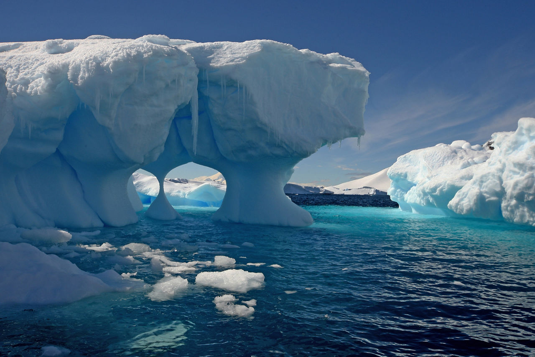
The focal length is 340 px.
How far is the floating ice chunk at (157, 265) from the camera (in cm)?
732.8
